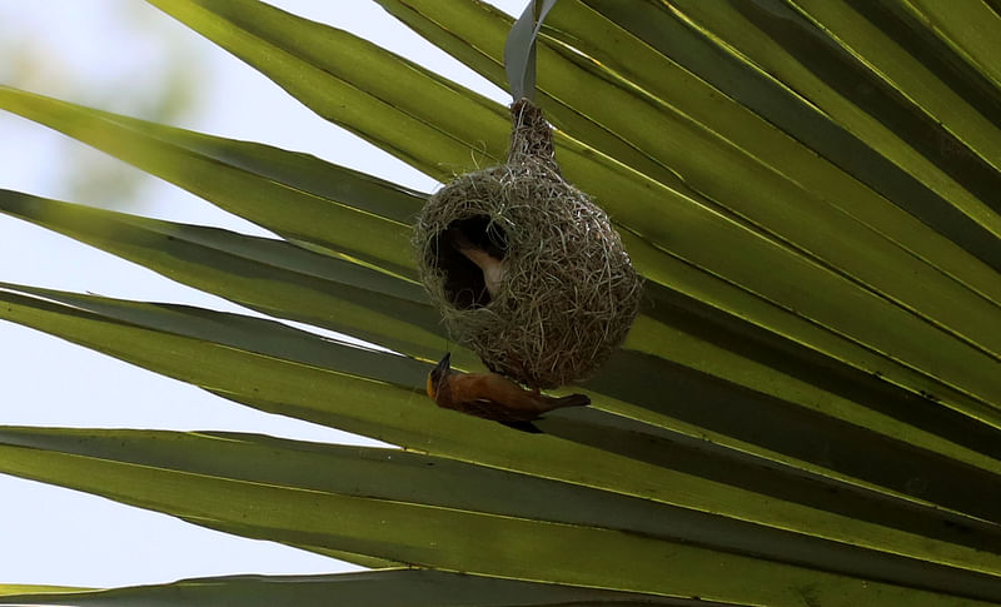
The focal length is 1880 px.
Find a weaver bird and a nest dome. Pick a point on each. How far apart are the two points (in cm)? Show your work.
Weaver bird: pixel (493, 397), depth ~ 137.7 cm
Nest dome: pixel (528, 265), depth ~ 140.2 cm
Gap in the image plane ~ 10.0 cm
Depth gap = 140.2 - 137.7 = 2.5 cm
Total distance = sqrt(gap in the image plane**2 + depth gap**2) = sqrt(10.0**2 + 2.5**2) = 10.3 cm
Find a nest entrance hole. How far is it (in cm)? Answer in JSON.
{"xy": [468, 259], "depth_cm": 155.0}
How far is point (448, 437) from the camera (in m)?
1.60
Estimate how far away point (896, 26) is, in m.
1.47
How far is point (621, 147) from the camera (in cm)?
160.8
